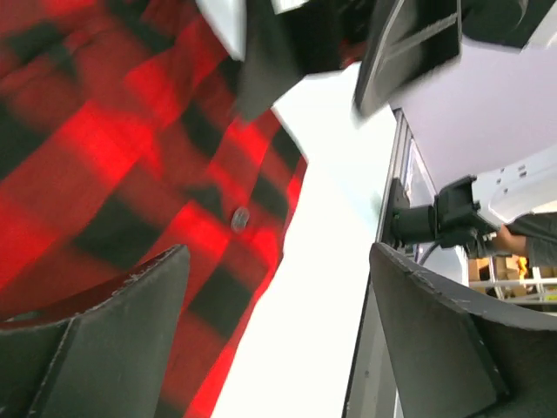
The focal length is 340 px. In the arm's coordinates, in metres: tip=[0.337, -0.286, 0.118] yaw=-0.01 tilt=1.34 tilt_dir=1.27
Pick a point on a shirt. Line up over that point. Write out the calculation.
Shirt: at (130, 158)
Spot straight below the gripper: (161, 265)
Gap right in the image ≈ -0.030 m
Gap up in the image ≈ 0.059 m
Image right, in the arm's axes = (cos(yaw), sin(yaw)) = (cos(-0.01), sin(-0.01)) = (1.000, -0.010)
Image up, in the arm's axes = (-sin(yaw), cos(yaw)) = (0.010, 1.000)
Move = gap right × image right + gap up × image up = -0.030 × (1.000, -0.010) + 0.059 × (0.010, 1.000) = (-0.029, 0.059) m
Target = tip + move = (0.337, -0.286) + (-0.029, 0.059) = (0.308, -0.227) m
Length of the move = √((-0.029)² + 0.059²) = 0.066 m
Lined up already (within 0.02 m)? 0.066 ≥ 0.02, so no
